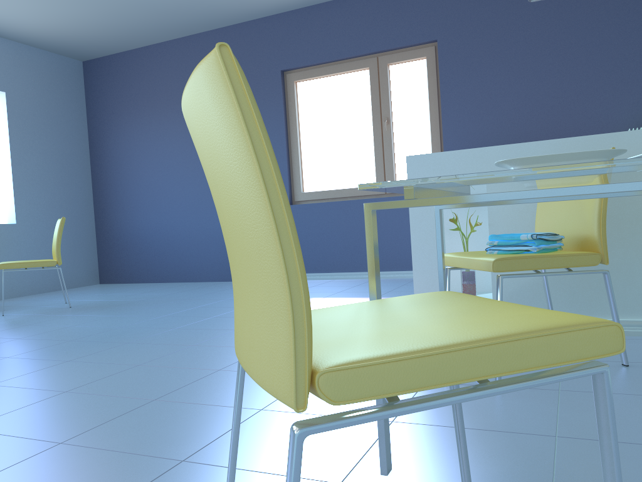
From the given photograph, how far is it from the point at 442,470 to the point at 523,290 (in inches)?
54.4

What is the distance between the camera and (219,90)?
1.85 ft

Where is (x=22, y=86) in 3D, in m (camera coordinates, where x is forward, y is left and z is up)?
(5.52, 2.96, 1.54)

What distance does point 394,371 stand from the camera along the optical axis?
585 mm

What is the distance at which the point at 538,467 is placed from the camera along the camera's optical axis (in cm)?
112

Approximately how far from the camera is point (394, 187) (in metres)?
1.08

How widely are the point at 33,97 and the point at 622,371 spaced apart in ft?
19.0

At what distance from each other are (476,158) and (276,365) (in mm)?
2005

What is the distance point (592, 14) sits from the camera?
4.13 meters

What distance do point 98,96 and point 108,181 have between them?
37.4 inches

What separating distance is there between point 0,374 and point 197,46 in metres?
4.18

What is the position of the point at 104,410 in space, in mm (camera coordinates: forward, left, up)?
(1672, 651, -510)

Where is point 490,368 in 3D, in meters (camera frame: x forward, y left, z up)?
(0.62, -0.19, -0.14)

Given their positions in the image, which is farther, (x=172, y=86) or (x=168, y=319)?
(x=172, y=86)

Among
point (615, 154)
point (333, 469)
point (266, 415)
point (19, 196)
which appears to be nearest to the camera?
point (615, 154)

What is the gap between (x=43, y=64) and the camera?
5753 mm

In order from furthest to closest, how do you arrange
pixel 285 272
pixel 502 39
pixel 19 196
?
pixel 19 196, pixel 502 39, pixel 285 272

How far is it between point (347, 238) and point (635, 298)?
3027 millimetres

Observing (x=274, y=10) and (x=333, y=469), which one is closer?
(x=333, y=469)

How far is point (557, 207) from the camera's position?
1983mm

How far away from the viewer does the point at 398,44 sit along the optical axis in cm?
474

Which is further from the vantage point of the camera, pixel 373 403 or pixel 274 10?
pixel 274 10

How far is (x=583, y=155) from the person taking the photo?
0.95 m
